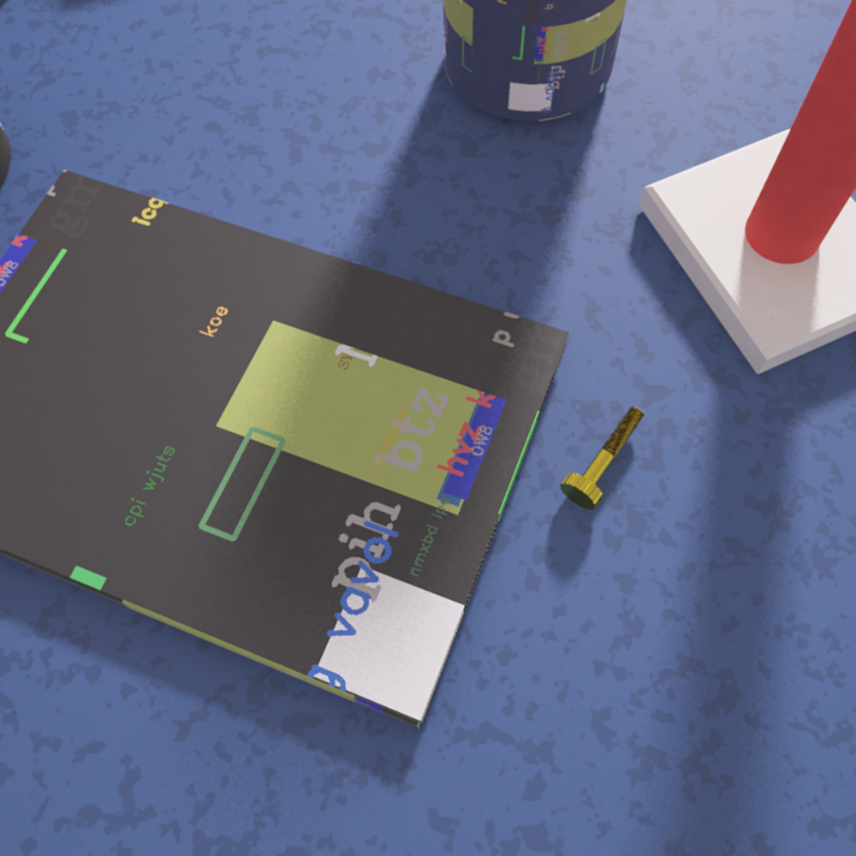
Not the pixel distance, the real one: how far is the bolt at x=586, y=484 from pixel x=698, y=425? Answer in cm. Roughly is fine. Answer: I'd say 5 cm.
Estimate how far from the lens the bolt at x=586, y=484 is. Answer in cm. Roughly is fine. Answer: 30 cm from the camera.
Who is nearer to the camera, pixel x=685, y=110 or pixel x=698, y=425? Answer: That would be pixel x=698, y=425.
Give the depth of pixel x=364, y=329 relative to the camera. Answer in cm. Roughly is fine. Answer: I'd estimate 33 cm.
Depth of pixel x=585, y=33 from the viewer? Answer in cm. Roughly is fine. Answer: It's 34 cm away.
Pixel x=611, y=436 and pixel x=502, y=151: which one is nearer to the camera? Answer: The nearer one is pixel x=611, y=436.
Guess how far pixel x=225, y=362 is from the lens. Answer in cm. Roughly is fine. Answer: Looks like 33 cm.
